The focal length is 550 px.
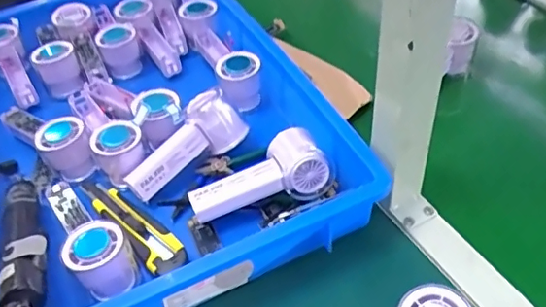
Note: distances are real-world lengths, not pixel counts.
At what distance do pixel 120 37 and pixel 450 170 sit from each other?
18.75 inches

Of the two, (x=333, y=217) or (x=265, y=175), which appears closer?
(x=333, y=217)

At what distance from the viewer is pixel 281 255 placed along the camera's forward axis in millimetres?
516

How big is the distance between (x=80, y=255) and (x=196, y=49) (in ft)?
1.29

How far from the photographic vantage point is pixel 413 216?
563mm

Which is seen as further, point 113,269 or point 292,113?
point 292,113

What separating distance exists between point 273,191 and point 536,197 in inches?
15.63

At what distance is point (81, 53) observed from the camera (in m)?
0.77

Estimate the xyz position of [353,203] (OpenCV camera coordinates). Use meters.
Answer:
(0.072, 0.045, 0.492)

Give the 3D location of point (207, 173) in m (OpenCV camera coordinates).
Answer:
(-0.074, 0.022, 0.616)

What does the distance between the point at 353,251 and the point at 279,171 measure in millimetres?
107

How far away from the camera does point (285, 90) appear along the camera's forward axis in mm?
711

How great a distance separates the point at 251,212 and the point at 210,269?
4.80 inches

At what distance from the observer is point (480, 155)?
0.73 metres

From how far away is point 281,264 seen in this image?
1.731ft

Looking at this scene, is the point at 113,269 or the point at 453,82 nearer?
the point at 113,269

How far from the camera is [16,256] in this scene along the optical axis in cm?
47.9

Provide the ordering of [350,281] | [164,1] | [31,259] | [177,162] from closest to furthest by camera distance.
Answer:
[31,259] < [350,281] < [177,162] < [164,1]

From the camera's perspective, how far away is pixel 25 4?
848 millimetres

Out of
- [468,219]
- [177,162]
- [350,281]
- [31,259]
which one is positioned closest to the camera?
[31,259]

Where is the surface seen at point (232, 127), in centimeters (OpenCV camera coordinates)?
(-4.6, -2.9, 62.2)

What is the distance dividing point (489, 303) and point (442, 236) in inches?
3.19

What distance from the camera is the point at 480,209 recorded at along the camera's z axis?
2.293 feet
